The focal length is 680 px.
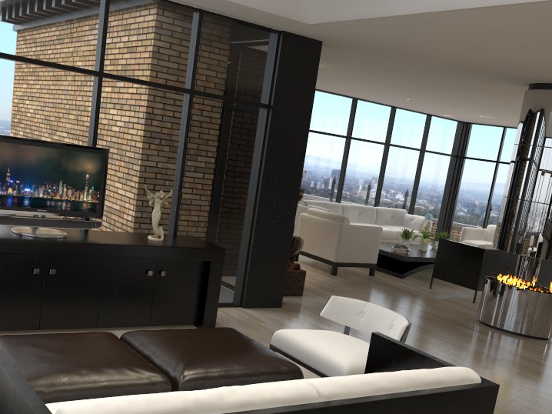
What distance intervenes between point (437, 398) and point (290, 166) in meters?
4.38

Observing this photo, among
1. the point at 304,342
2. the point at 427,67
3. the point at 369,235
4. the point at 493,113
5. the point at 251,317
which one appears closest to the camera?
the point at 304,342

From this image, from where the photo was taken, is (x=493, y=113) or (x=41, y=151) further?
(x=493, y=113)

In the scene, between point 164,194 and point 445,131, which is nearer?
point 164,194

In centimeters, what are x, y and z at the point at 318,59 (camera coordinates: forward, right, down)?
(697, 42, -145)

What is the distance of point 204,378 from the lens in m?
3.47

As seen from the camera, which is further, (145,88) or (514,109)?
(514,109)

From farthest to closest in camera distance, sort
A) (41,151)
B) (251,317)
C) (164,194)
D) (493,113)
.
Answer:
(493,113), (251,317), (164,194), (41,151)

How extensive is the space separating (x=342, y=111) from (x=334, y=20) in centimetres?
665

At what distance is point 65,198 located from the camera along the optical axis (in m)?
5.31

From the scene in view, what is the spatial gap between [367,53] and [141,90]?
8.30ft

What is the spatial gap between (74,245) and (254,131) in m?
2.36

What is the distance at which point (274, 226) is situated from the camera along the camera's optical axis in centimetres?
697

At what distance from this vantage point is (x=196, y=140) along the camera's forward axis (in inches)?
253

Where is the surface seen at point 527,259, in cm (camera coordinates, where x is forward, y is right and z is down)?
(766, 283, 60)

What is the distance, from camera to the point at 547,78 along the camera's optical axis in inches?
281

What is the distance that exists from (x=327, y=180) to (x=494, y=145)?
3.88 metres

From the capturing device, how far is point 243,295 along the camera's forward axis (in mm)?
6925

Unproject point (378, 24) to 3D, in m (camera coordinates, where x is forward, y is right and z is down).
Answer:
(5.72, 0.83, -1.46)

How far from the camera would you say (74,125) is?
5768 mm

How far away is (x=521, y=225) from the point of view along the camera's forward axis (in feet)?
24.8

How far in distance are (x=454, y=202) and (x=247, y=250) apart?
8573 mm

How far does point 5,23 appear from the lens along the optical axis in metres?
5.36
